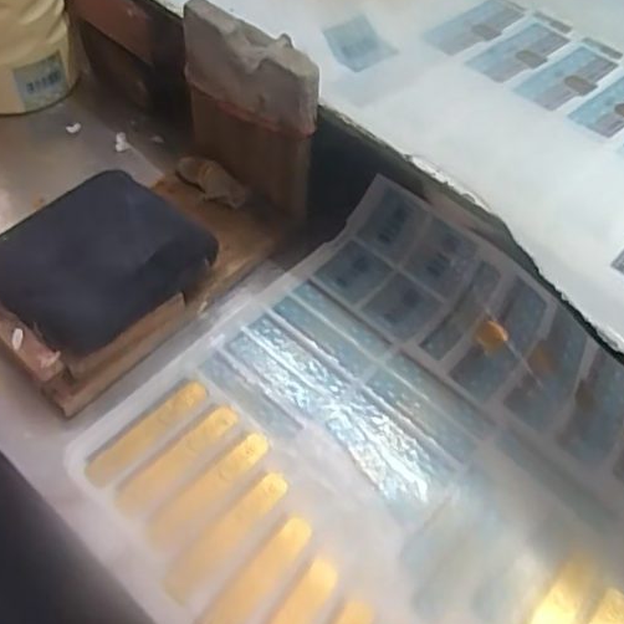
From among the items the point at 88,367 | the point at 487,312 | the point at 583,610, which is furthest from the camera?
the point at 487,312

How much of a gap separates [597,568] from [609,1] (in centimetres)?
45.8

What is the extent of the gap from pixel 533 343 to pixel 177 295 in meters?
0.25

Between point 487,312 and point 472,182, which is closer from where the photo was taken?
point 472,182

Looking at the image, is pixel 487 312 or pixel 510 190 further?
pixel 487 312

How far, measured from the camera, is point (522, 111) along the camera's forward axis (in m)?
0.49

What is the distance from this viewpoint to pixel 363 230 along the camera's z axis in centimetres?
56.6

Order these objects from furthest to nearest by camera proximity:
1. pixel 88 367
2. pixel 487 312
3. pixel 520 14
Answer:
pixel 520 14 → pixel 487 312 → pixel 88 367

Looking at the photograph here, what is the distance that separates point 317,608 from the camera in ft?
1.32

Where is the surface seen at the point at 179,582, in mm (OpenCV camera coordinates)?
(-78, 159, 407)

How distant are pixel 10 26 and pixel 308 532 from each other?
461mm

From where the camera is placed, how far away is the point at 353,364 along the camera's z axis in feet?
1.65

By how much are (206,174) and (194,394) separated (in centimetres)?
19.2

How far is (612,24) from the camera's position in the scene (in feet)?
1.91

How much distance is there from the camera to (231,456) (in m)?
0.46

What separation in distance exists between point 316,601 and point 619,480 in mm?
214

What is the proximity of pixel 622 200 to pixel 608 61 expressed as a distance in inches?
6.44

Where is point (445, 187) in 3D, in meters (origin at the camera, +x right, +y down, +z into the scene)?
(0.085, -0.080, 0.446)

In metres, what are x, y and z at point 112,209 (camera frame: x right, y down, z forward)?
(-0.144, -0.074, 0.498)

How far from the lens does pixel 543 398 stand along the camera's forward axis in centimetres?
49.3

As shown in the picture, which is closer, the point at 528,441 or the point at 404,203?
the point at 528,441

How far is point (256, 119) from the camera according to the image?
1.646 feet

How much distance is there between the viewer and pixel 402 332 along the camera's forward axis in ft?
1.71
